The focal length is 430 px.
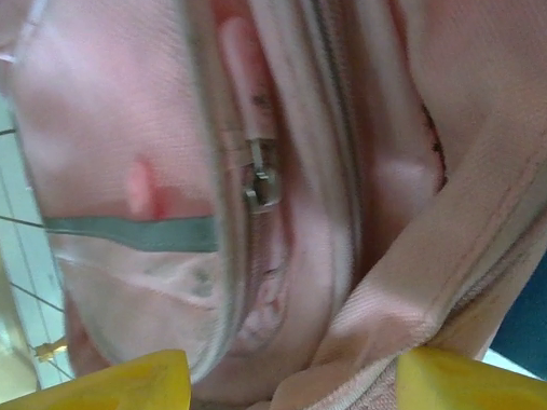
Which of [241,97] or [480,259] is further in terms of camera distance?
[241,97]

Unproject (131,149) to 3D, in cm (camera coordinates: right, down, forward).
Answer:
(-4.9, -1.9, 14.7)

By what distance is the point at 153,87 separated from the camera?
12.9 centimetres

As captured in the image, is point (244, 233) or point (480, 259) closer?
point (480, 259)

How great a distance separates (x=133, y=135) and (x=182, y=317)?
6.3 cm

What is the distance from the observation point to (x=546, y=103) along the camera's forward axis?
0.076 metres

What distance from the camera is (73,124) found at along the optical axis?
0.179m

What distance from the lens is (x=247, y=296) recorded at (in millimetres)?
126

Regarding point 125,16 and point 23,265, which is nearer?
point 125,16

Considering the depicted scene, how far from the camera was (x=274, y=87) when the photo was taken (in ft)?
0.379

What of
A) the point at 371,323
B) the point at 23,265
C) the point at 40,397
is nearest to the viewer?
the point at 40,397

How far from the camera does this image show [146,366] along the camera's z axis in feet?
0.266

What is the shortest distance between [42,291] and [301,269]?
0.488 metres

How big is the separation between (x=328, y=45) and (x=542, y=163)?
2.32 inches

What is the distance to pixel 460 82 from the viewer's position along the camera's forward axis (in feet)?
0.290

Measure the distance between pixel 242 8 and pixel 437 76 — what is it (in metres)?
0.055

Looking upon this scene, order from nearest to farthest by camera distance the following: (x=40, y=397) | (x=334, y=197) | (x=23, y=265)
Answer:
(x=40, y=397)
(x=334, y=197)
(x=23, y=265)

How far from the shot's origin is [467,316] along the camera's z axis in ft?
0.277

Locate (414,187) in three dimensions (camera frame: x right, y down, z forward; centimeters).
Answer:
(3.7, -0.5, 11.0)

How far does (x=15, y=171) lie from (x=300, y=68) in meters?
0.454

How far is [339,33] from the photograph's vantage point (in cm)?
11.1

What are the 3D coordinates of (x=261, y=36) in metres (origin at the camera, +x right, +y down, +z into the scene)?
(-0.003, -0.044, 0.111)
